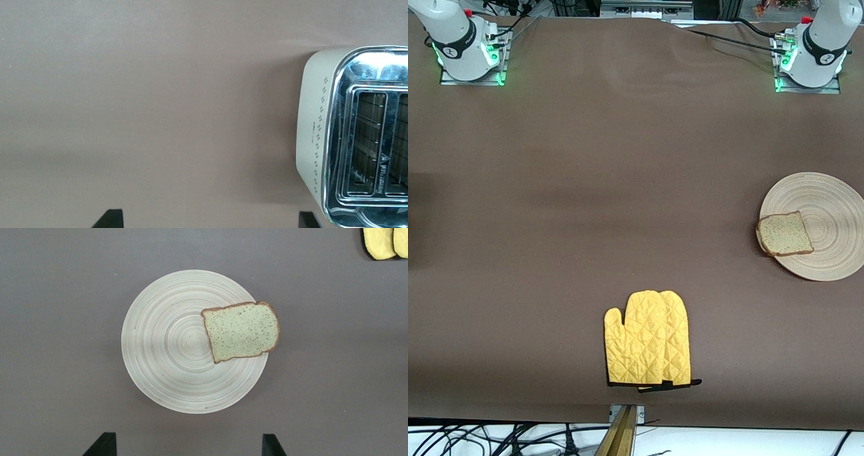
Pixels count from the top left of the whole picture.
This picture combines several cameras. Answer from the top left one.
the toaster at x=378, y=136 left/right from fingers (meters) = 0.20 right
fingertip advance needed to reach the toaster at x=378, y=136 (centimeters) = 22
